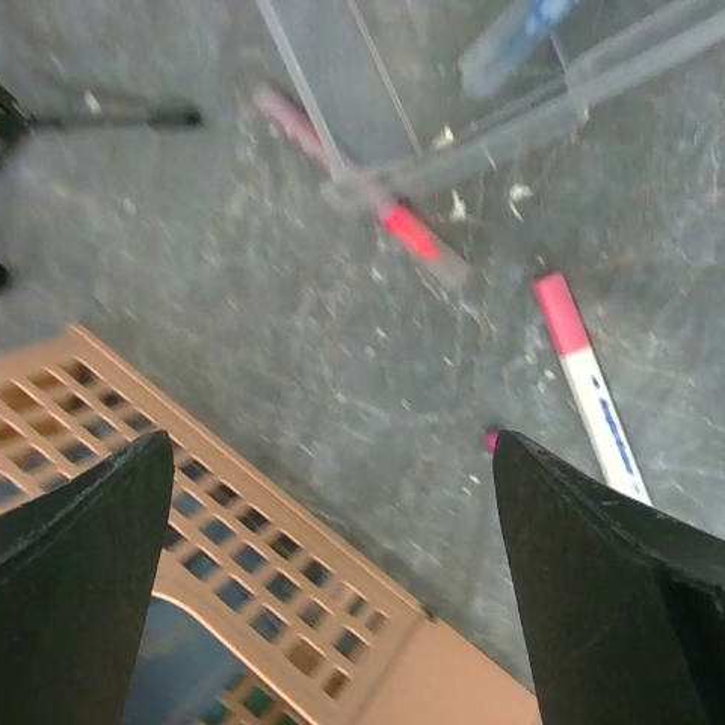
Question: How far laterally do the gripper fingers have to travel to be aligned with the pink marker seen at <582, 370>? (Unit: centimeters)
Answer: Right: 9.4 cm.

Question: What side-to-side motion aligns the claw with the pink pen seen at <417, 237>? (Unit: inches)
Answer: Right: 1.3 in.

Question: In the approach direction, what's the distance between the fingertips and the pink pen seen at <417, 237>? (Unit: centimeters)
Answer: Approx. 12.6 cm.

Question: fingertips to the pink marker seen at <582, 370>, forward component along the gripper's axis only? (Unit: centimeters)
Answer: Approx. 7.4 cm.

